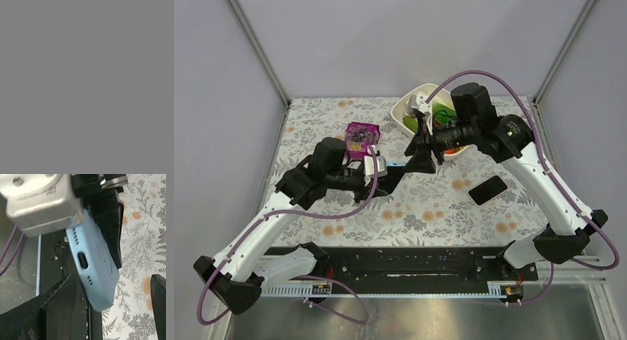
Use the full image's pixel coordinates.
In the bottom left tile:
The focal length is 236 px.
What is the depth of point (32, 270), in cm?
59.0
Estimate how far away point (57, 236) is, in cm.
59.9
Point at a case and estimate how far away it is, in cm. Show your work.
Pixel: (94, 266)
Edge pixels: (80, 225), (111, 306)
Apparent size = sqrt((111 - 80)**2 + (306 - 225)**2) = 87 px
Actual size ~ 5.9 cm
Depth = focal length * actual size / apparent size = 236 * 5.9 / 87 = 16.0 cm
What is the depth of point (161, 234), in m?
0.549
